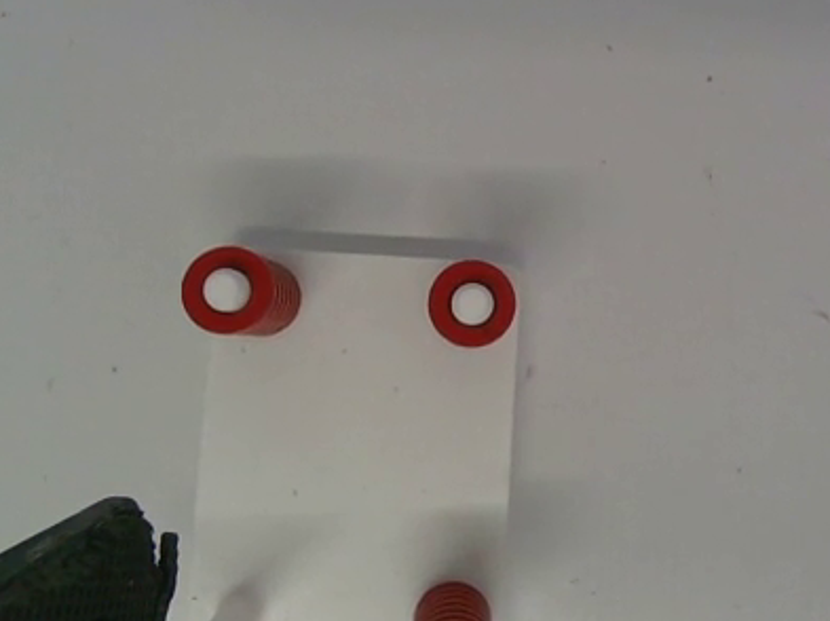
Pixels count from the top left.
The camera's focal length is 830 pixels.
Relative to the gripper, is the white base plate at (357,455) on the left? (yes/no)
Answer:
yes
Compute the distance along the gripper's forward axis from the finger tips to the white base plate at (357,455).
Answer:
Looks like 7.3 in.
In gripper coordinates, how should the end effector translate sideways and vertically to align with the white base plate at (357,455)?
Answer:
It's 2.8 in left and 5.4 in down in the gripper's frame.
